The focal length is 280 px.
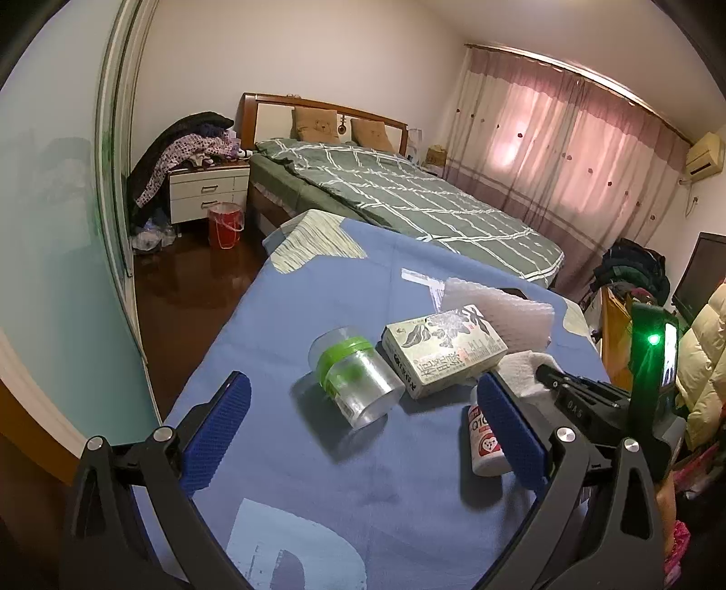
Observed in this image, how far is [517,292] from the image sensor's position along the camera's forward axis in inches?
17.11

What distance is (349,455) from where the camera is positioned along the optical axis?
19.5 centimetres

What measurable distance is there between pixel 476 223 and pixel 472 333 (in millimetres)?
1528

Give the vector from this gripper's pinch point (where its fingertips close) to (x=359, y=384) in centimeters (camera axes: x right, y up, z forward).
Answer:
(0.0, -2.9, 7.3)

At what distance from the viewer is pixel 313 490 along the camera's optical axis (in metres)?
0.165

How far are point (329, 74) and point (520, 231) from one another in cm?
216.7

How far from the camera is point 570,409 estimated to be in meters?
0.155

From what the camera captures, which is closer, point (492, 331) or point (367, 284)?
point (492, 331)

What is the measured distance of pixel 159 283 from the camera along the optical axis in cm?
132.7

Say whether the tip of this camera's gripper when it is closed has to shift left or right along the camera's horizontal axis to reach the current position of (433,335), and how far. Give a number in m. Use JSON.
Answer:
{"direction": "right", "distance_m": 0.075}

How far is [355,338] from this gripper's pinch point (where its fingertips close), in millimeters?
100

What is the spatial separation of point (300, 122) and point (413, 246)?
2089 mm

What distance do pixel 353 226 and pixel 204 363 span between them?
350 millimetres

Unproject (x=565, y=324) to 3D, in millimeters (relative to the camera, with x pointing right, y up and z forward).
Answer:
(413, -51, 448)

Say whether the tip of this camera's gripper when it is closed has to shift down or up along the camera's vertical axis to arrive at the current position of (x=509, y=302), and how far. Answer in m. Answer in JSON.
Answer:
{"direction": "up", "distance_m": 0.031}

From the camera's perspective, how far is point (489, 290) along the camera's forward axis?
0.327m

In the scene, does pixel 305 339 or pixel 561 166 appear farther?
pixel 561 166

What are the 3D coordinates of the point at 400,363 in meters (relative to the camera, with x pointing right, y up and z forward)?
(0.040, -0.062, 0.264)

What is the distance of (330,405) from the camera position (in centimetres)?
22.8

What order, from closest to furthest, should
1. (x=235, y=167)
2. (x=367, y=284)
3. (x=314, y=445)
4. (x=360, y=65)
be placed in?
(x=314, y=445), (x=367, y=284), (x=235, y=167), (x=360, y=65)

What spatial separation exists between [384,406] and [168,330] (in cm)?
131.0

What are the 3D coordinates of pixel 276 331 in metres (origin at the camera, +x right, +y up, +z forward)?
(-0.087, -0.034, 0.279)

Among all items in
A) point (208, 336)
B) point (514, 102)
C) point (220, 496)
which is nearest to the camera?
point (220, 496)

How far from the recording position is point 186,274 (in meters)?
1.454

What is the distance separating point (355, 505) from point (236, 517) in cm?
8.6

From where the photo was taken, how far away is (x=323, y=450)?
0.193 m

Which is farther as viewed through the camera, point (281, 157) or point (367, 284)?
point (281, 157)
